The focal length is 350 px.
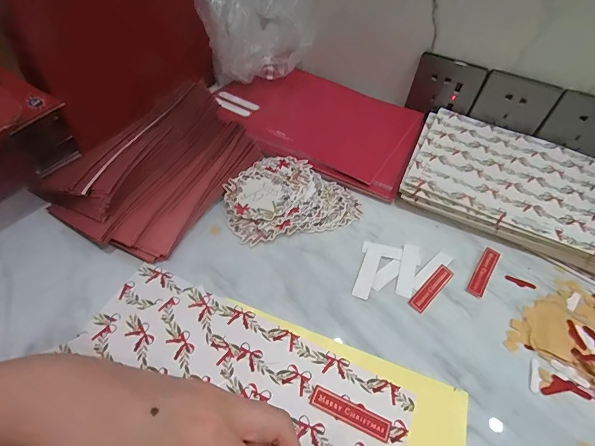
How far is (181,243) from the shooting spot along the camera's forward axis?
13.61 inches

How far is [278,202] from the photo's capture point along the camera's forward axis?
368 mm

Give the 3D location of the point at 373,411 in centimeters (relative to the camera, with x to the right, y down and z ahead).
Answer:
(5.6, 14.0, 25.9)

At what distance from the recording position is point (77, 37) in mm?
468

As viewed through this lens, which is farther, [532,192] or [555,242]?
[532,192]

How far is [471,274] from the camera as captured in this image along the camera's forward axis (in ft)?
1.122

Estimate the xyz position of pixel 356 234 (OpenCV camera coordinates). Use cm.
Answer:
(6.2, 1.2, 36.5)

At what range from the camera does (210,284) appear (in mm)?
316

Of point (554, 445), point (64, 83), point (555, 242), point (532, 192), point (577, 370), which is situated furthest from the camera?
point (64, 83)

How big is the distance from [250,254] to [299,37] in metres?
0.320

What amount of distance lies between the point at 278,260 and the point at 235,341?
8.8 centimetres

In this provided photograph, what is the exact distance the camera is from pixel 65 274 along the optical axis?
12.18 inches

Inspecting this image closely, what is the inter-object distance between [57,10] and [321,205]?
1.275 feet

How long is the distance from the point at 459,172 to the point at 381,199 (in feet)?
0.308

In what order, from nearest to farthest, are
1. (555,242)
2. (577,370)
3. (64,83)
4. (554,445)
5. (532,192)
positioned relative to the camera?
(554,445) < (577,370) < (555,242) < (532,192) < (64,83)

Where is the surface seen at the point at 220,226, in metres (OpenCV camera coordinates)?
(-0.079, 0.004, 0.362)

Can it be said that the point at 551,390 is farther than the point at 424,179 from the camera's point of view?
No

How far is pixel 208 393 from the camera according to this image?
0.210 metres

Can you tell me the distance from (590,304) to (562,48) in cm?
28.0

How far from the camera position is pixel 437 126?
1.485 ft

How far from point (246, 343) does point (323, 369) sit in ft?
0.212

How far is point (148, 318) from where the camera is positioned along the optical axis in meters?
0.292

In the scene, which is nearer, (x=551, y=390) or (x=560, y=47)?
(x=551, y=390)
